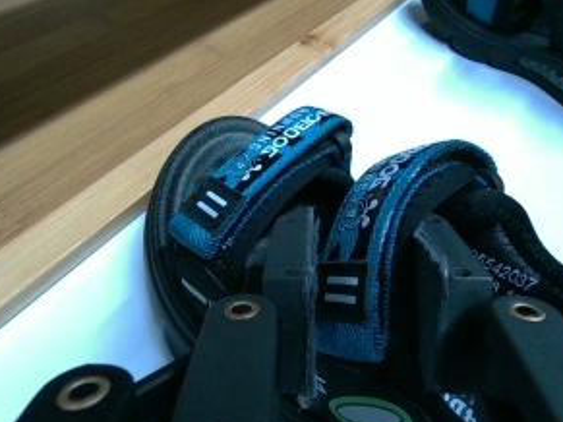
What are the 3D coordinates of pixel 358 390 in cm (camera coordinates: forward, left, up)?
(9.2, -1.7, -4.0)

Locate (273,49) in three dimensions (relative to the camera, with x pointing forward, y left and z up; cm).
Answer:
(26.0, 0.4, 9.9)

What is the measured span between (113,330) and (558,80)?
0.28m

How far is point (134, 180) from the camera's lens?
0.608 ft

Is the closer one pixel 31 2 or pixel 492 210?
pixel 492 210

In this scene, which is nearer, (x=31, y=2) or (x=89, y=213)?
(x=89, y=213)

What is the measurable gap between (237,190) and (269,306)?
5.5 centimetres

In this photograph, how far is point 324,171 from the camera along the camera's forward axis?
13.0 cm

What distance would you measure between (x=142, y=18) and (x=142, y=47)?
31 millimetres

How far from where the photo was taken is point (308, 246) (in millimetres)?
85

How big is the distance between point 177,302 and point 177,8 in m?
0.22

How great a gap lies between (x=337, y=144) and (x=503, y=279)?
0.06 m

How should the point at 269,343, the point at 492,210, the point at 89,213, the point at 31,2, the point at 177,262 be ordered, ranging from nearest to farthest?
the point at 269,343 < the point at 492,210 < the point at 177,262 < the point at 89,213 < the point at 31,2

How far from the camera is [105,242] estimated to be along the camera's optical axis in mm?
174

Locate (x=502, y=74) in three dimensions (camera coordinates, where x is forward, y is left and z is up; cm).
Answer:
(27.3, -15.1, 9.3)

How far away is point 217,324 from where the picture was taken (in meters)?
0.07

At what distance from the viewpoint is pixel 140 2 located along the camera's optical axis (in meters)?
0.28

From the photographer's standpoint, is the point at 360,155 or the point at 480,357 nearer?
the point at 480,357

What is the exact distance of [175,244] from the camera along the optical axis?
5.57 inches

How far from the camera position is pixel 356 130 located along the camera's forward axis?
0.23 metres

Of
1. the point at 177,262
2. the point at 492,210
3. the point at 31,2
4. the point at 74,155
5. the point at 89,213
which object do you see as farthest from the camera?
the point at 31,2

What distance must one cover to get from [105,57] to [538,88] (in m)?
0.27

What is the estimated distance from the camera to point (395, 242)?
0.09 metres
